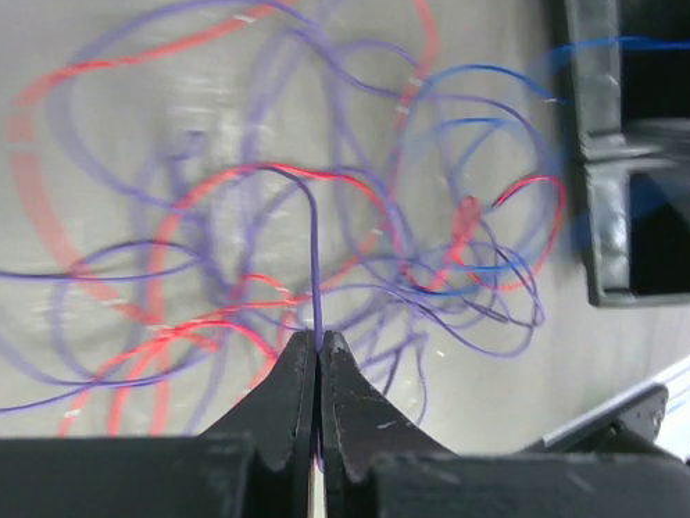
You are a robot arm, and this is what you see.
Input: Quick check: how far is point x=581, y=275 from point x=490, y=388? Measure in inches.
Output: 4.4 inches
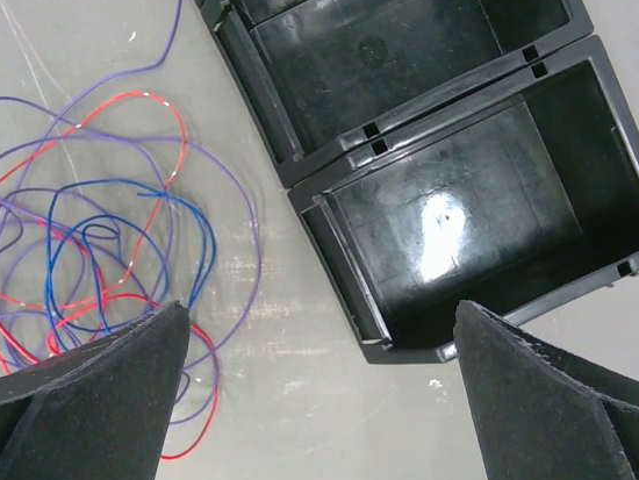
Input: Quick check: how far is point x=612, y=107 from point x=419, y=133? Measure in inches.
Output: 3.9 inches
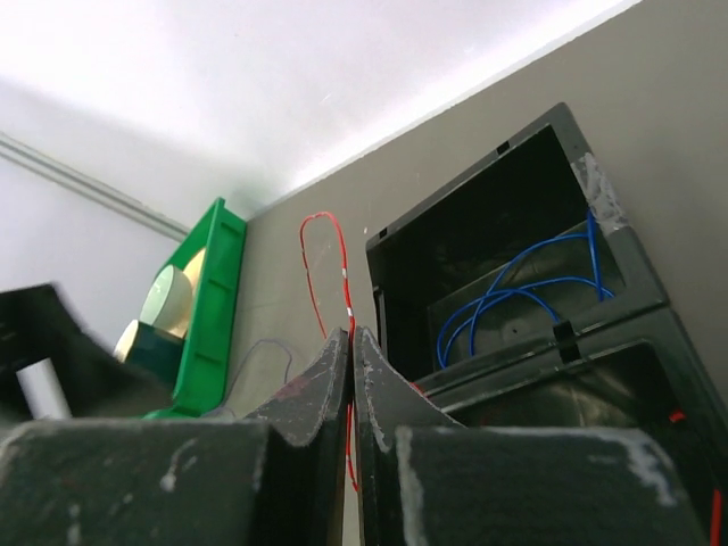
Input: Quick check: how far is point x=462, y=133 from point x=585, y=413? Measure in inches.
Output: 11.4 inches
